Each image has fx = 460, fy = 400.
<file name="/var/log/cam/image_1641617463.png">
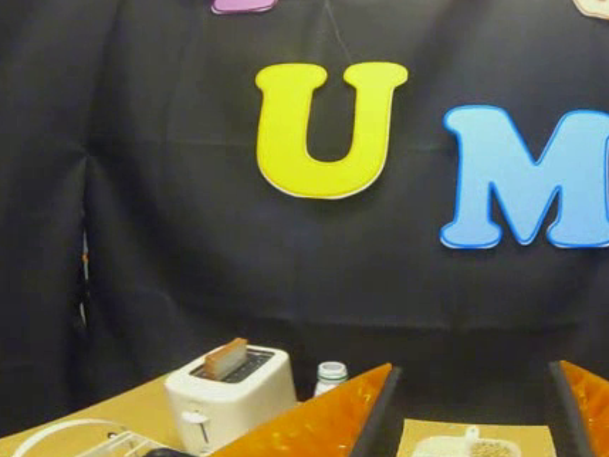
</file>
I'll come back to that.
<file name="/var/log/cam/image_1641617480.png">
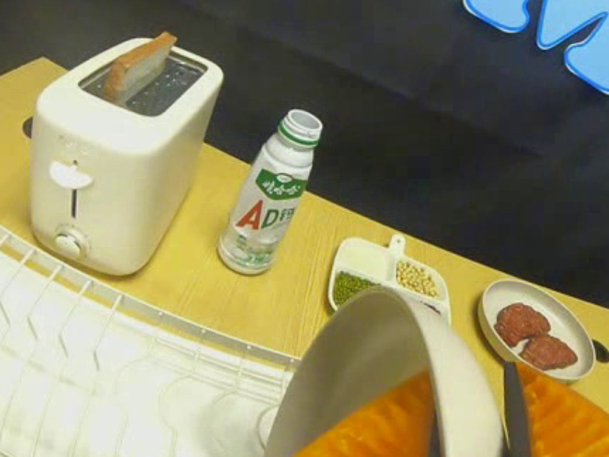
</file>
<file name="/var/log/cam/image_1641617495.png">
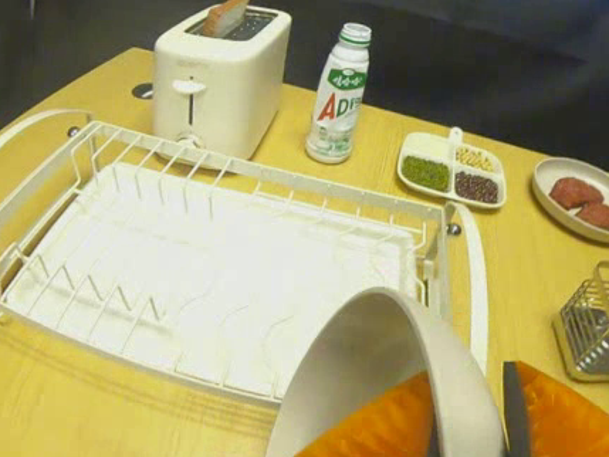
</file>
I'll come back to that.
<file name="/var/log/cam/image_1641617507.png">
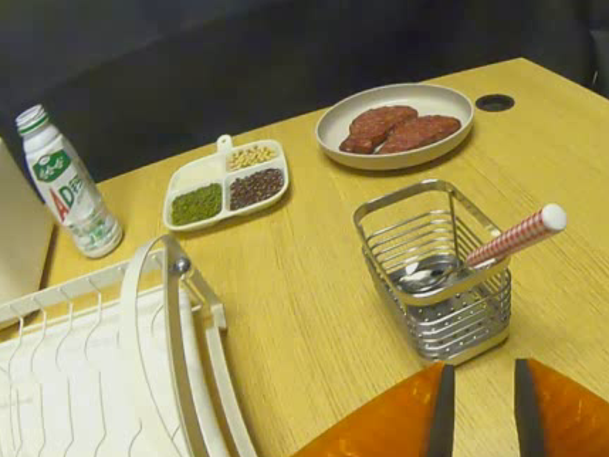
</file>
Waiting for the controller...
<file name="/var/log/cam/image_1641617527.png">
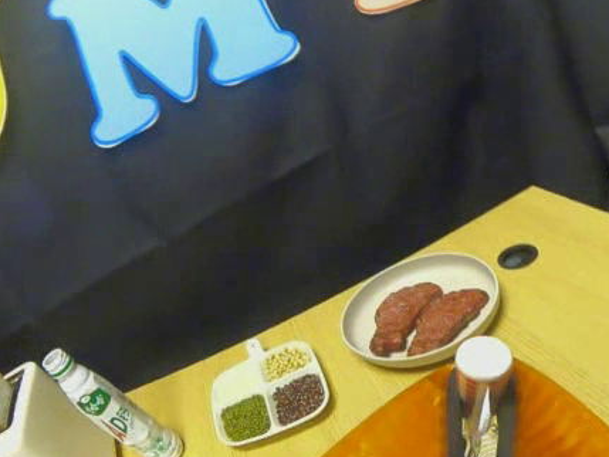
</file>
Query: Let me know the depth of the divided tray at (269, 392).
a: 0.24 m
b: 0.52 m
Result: b
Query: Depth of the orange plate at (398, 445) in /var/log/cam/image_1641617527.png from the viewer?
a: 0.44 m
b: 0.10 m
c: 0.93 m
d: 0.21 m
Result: b
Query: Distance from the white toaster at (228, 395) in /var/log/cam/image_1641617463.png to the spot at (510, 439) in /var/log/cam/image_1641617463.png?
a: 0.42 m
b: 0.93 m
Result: a
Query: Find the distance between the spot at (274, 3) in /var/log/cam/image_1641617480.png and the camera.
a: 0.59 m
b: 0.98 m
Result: a
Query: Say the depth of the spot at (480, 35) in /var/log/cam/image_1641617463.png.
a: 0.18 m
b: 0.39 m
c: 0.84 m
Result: c
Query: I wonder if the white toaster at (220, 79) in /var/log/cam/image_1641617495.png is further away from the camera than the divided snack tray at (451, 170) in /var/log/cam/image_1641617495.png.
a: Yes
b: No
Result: b
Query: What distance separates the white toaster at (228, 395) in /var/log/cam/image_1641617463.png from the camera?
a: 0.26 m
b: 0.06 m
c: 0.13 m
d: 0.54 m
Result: d
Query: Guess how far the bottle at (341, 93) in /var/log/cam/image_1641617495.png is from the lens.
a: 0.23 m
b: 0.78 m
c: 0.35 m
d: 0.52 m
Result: d
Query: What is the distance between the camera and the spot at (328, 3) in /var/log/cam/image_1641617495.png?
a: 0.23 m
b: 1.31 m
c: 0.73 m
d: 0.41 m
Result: c
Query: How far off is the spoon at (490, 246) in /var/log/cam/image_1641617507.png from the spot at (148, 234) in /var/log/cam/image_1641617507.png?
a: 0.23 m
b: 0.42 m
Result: b
